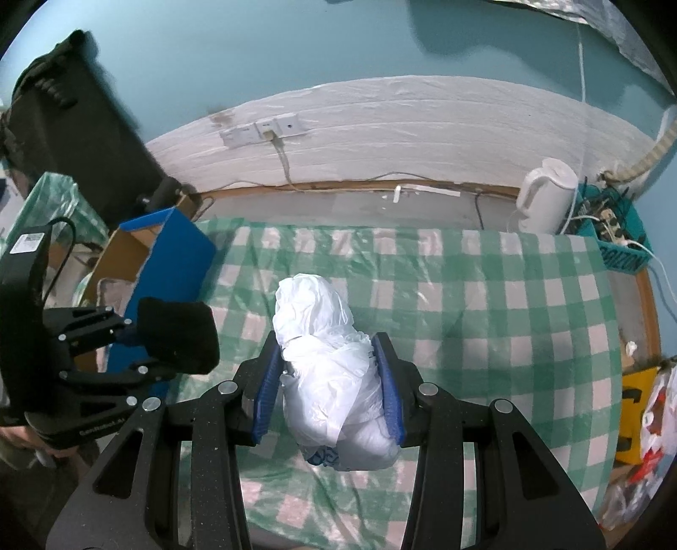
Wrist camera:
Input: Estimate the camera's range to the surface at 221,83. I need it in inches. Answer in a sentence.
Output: From the viewpoint of this photo, the surface at 221,83 is 25.1 in away.
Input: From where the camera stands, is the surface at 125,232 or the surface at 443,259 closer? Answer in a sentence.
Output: The surface at 125,232 and the surface at 443,259 differ in depth, and the closer of them is the surface at 443,259.
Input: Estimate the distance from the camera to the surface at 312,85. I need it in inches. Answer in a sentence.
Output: The z-distance from the camera to the surface at 312,85 is 24.2 in.
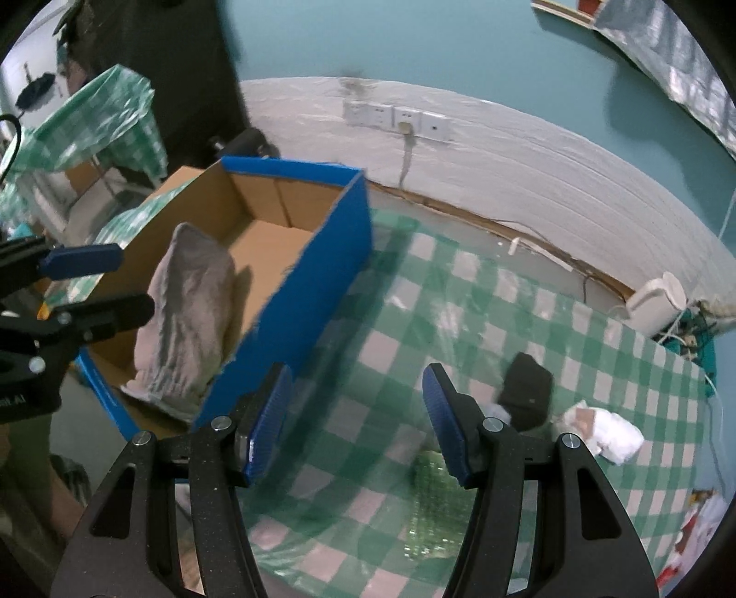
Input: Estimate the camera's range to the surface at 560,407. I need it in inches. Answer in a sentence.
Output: From the viewpoint of this photo, the surface at 560,407 is 9.1 in away.
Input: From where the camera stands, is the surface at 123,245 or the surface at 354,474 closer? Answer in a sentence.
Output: The surface at 123,245 and the surface at 354,474 differ in depth, and the closer of them is the surface at 354,474.
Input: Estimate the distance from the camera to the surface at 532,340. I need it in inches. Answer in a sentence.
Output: The z-distance from the camera to the surface at 532,340 is 10.6 in.
